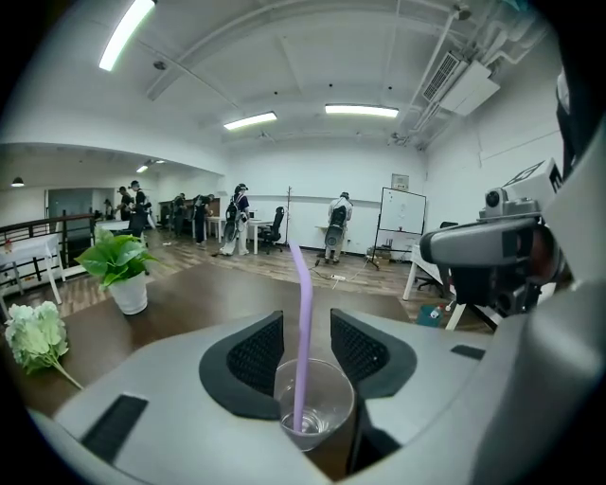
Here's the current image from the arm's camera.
depth to the surface at (x=274, y=208) ... 3.9 meters
estimated depth of the surface at (x=371, y=237) ... 3.6 meters
the surface at (x=414, y=176) camera range ... 2.9 meters
the surface at (x=356, y=260) depth estimate ... 3.3 meters
the surface at (x=350, y=195) depth ... 3.4 meters
